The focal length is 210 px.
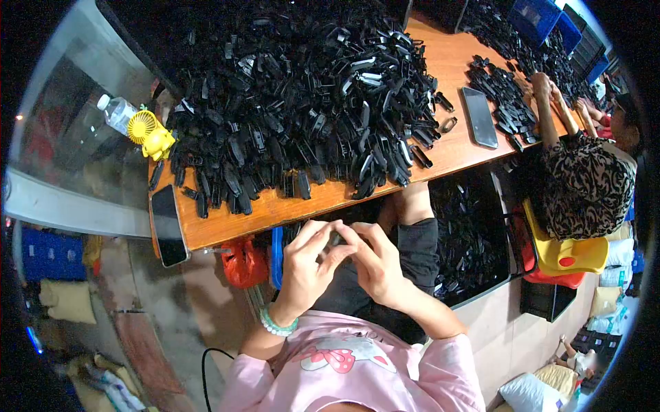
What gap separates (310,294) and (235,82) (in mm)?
385

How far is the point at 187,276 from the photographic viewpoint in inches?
35.15

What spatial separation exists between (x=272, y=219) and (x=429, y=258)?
33.7 cm

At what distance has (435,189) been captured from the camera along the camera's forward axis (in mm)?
746

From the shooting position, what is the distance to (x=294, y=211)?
357 mm

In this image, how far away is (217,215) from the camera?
363 mm

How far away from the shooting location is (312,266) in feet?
0.774

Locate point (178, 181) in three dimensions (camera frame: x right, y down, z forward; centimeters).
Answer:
(-31.5, -4.9, 36.4)

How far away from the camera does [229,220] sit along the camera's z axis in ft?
1.178

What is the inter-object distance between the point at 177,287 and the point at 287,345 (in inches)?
35.74

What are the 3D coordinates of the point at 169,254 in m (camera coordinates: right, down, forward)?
(-0.386, 0.123, 0.402)

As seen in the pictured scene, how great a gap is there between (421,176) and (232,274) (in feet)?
2.590

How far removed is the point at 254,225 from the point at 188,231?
151 mm

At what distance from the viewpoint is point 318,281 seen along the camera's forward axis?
0.778 feet

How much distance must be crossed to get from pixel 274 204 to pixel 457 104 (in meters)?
0.464

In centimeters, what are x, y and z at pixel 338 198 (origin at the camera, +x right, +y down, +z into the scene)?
(2.0, -1.0, 35.9)

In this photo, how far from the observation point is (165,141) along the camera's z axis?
0.328 metres

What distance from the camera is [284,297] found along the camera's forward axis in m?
0.249
